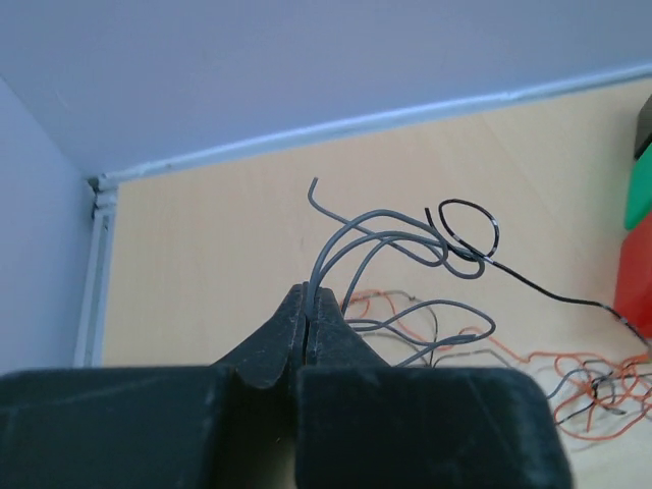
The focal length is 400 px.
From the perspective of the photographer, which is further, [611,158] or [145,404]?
[611,158]

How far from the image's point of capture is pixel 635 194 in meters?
0.435

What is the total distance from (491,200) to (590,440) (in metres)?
0.263

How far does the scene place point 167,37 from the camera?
0.433 m

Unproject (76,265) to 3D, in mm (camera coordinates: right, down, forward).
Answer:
(-305, 18, 479)

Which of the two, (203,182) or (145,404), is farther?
(203,182)

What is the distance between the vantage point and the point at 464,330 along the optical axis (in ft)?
1.254

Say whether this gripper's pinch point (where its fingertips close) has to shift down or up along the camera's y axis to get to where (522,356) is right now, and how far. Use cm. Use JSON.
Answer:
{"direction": "down", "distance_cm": 8.2}

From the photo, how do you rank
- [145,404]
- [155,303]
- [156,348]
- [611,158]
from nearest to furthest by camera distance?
[145,404], [156,348], [155,303], [611,158]

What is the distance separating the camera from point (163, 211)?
0.494m

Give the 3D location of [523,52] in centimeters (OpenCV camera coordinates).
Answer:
(26.9, -27.4, 54.7)

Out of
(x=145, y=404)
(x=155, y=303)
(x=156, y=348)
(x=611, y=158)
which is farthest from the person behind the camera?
(x=611, y=158)

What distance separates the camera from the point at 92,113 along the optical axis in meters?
0.484

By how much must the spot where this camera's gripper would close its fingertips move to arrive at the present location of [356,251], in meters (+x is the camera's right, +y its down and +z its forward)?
(0.036, -0.015, 0.293)

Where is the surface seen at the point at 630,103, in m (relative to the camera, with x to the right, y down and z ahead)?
(0.427, -0.208, 0.559)

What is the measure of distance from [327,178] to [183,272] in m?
0.208

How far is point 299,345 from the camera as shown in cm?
9.0

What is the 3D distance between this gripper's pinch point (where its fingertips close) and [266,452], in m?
0.092

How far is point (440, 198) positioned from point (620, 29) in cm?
37.4

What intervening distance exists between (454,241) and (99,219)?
17.69 inches

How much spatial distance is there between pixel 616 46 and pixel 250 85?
0.530 metres

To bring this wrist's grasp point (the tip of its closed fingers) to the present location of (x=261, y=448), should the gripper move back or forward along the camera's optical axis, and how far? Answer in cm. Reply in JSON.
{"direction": "back", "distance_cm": 9.3}

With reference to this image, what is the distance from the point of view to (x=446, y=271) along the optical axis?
42.0cm

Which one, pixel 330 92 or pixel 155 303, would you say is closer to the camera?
pixel 155 303

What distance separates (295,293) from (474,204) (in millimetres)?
387

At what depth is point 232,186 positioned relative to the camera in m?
0.511

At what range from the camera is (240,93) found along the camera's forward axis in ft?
1.663
